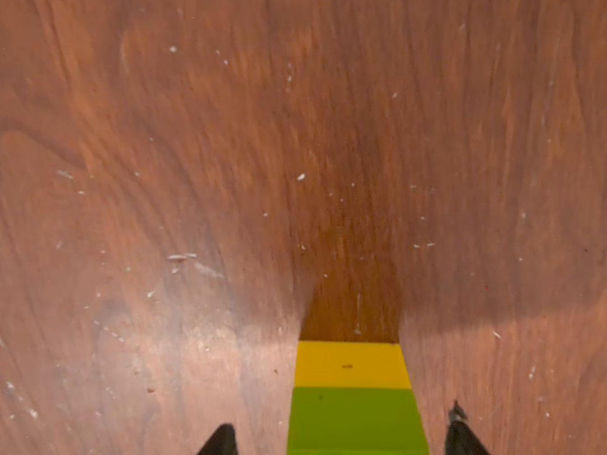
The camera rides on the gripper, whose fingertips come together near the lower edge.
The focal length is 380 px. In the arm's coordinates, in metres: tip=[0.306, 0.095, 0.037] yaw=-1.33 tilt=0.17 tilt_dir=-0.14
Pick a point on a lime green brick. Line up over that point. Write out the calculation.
Lime green brick: at (357, 440)
Going straight down, the gripper lands at: (354, 451)
Offset right in the picture ~ 0.000 m
Offset up in the picture ~ 0.012 m
Picture right, in the arm's axes = (cos(yaw), sin(yaw)) = (cos(-1.33), sin(-1.33)) = (0.238, -0.971)
Picture up, in the arm's axes = (-sin(yaw), cos(yaw)) = (0.971, 0.238)
Move = offset right * picture right + offset up * picture up = 0.000 * (0.238, -0.971) + 0.012 * (0.971, 0.238) = (0.012, 0.003) m
Target = tip + move = (0.306, 0.095) + (0.012, 0.003) = (0.318, 0.098) m
Length of the move = sqrt(0.012**2 + 0.003**2) = 0.012 m
Lined up to begin with (within 0.02 m)? 0.012 < 0.02, so yes
